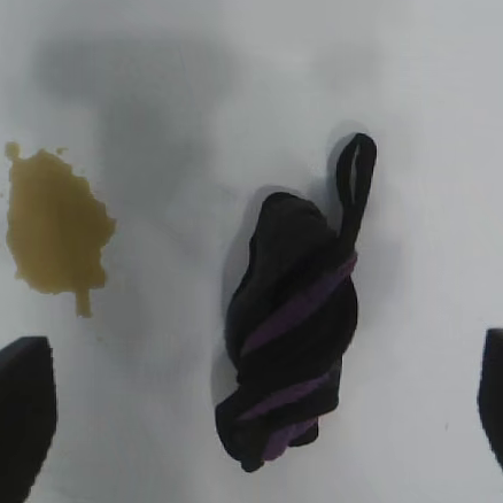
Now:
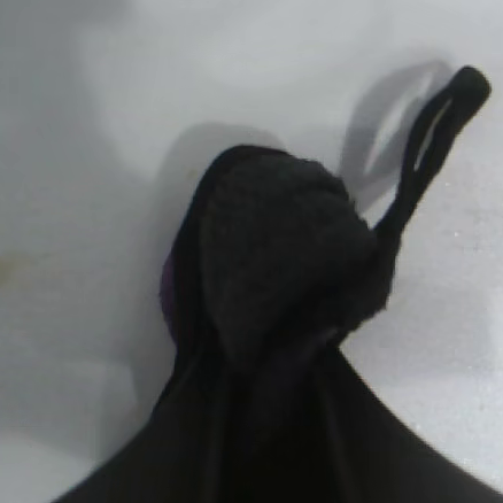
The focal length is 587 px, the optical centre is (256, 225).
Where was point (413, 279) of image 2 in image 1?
[241, 126]
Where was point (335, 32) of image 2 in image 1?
[186, 14]
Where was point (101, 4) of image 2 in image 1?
[84, 27]
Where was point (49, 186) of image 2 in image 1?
[72, 117]
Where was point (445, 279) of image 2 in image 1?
[255, 123]
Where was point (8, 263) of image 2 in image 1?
[59, 157]
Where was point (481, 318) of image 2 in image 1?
[276, 139]
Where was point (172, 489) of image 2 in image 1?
on the gripper
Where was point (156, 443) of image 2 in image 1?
on the gripper
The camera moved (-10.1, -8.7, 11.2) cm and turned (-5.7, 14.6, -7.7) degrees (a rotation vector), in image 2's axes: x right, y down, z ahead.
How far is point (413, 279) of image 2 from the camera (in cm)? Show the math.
In image 1: (241, 126)
Lens distortion: small
With the camera's turn undone = (241, 126) rotated by (5.7, -14.6, 7.7) degrees = (104, 48)
Disparity in x = 104 − 413 = -309 px
Pixels from centre = 104 − 256 = -152 px
Depth = (focal length × move right − pixels from centre × move ahead) ÷ disparity = (587 × (-10.1) − (-152) × 11.2) ÷ (-309) = (-5928.7 − (-1702.4)) ÷ (-309) = -4226.3 ÷ (-309) = 13.7 cm
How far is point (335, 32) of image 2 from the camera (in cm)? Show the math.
In image 1: (186, 14)
Lens distortion: small
With the camera's turn undone = (186, 14) rotated by (5.7, -14.6, 7.7) degrees = (57, -89)
Disparity in x = 57 − 335 = -278 px
Pixels from centre = 57 − 256 = -199 px
Depth = (focal length × move right − pixels from centre × move ahead) ÷ disparity = (587 × (-10.1) − (-199) × 11.2) ÷ (-278) = (-5928.7 − (-2228.8)) ÷ (-278) = -3699.9 ÷ (-278) = 13.3 cm
